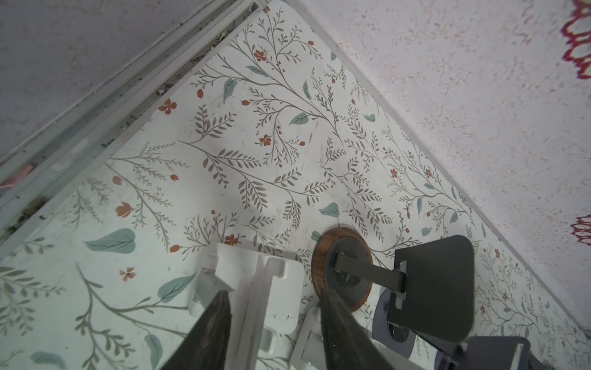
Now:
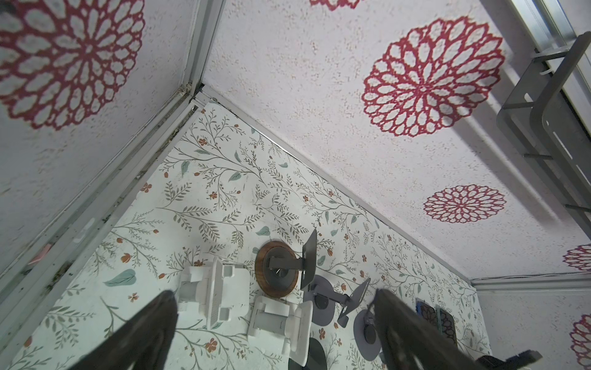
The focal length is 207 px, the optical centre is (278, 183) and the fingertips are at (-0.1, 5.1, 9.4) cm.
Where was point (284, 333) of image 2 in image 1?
out of view
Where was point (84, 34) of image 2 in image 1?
out of view
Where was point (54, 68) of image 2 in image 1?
out of view
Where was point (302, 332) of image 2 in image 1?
out of view
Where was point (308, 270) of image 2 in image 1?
[413, 296]
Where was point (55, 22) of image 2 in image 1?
out of view
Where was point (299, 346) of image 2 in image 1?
out of view
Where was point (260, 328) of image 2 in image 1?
[311, 363]
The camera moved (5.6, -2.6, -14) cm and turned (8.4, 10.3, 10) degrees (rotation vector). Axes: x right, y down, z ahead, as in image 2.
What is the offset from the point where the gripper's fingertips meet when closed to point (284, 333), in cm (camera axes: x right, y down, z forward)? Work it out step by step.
Match in image 1: out of view, so can't triangulate
Depth ≈ 27.2 cm
Right of the camera ≈ 0.9 cm
Down from the camera ≈ 18.5 cm
Offset = (right, down, depth) − fingertips = (0.9, 18.5, 27.2) − (-0.1, 5.1, 9.4) = (1.0, 13.4, 17.8) cm
Between the fingers? no
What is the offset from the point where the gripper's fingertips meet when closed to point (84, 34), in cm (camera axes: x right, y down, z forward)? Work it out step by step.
Match in image 1: out of view, so can't triangulate
Depth ≈ 19.0 cm
Right of the camera ≈ -17.8 cm
Down from the camera ≈ -12.9 cm
Offset = (right, down, depth) − fingertips = (-17.8, -12.9, 19.0) − (-0.1, 5.1, 9.4) = (-17.7, -18.0, 9.6) cm
Between the fingers? no
